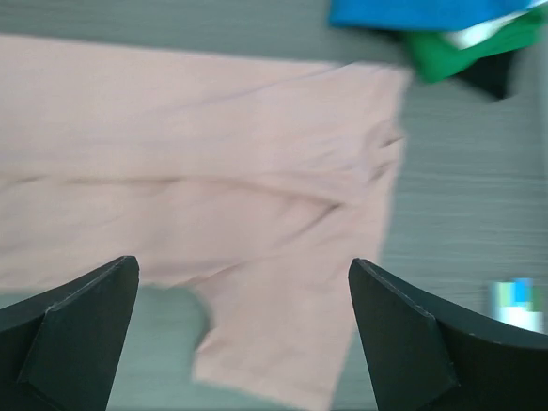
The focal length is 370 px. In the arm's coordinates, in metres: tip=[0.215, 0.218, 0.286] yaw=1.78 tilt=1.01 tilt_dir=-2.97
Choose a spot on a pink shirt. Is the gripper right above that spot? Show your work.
Pink shirt: at (181, 188)
Going straight down, the gripper lands at: (230, 274)
Gap right in the picture ≈ -0.059 m
Gap up in the picture ≈ 0.099 m
Picture right, in the arm's axes = (cos(yaw), sin(yaw)) = (cos(1.78), sin(1.78)) = (-0.208, 0.978)
Picture up, in the arm's axes = (-sin(yaw), cos(yaw)) = (-0.978, -0.208)
Move = gap right × picture right + gap up × picture up = -0.059 × (-0.208, 0.978) + 0.099 × (-0.978, -0.208) = (-0.085, -0.078) m
New position = tip + move = (0.215, 0.218) + (-0.085, -0.078) = (0.130, 0.140) m
Distance to move = √((-0.085)² + (-0.078)²) = 0.115 m
Lined up (within 0.02 m)? 0.115 ≥ 0.02, so no
